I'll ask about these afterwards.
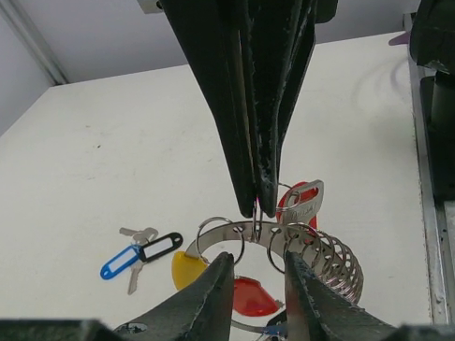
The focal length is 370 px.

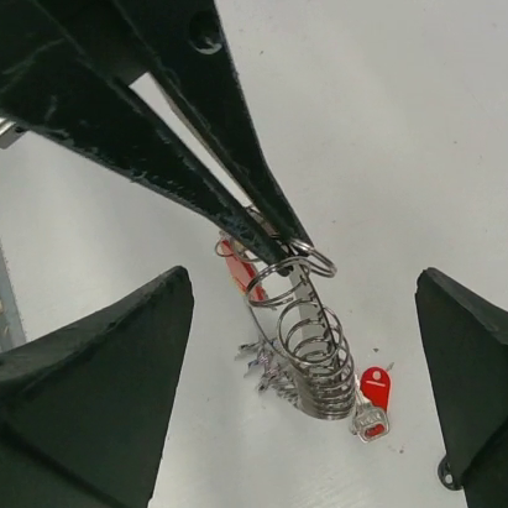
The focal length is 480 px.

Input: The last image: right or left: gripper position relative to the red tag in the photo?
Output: Left
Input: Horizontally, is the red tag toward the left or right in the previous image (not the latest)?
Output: Right
